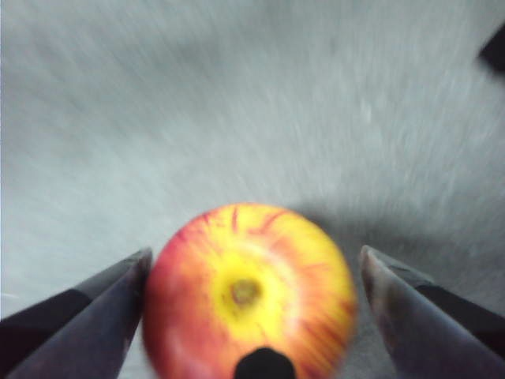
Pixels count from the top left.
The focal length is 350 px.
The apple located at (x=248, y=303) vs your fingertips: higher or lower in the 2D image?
Lower

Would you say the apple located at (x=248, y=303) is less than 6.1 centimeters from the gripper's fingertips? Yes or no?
Yes

